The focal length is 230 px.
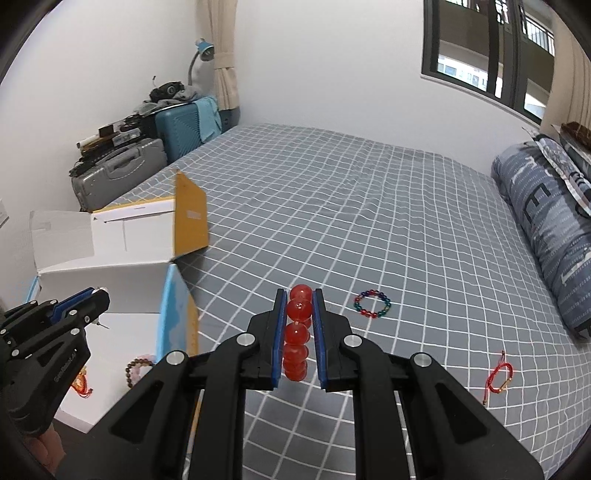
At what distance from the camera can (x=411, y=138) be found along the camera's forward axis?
92.5cm

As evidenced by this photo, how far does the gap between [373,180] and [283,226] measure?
42.1cm

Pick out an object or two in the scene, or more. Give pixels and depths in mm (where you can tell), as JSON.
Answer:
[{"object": "red bead bracelet", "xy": [297, 332]}, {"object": "checked grey bedsheet", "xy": [369, 229], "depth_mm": 560}, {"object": "thin red cord bracelet", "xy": [499, 377]}]

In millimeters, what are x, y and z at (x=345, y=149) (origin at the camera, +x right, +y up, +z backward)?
(191, 397, -931)

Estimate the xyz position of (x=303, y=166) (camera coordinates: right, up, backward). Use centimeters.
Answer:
(0.4, 27.9, -83.6)

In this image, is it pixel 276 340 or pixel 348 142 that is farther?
pixel 348 142

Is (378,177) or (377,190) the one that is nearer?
(377,190)

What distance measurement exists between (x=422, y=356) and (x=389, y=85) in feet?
3.69

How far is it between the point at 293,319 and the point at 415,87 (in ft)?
3.67

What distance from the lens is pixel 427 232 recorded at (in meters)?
0.57

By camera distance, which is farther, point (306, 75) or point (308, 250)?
point (306, 75)

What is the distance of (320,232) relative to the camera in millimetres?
541

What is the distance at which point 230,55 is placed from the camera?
35.19 inches

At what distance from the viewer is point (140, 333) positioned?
0.28m

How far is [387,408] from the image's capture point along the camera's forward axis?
44 millimetres

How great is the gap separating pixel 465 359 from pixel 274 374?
15.30 inches

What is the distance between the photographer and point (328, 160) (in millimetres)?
870

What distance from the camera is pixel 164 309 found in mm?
208
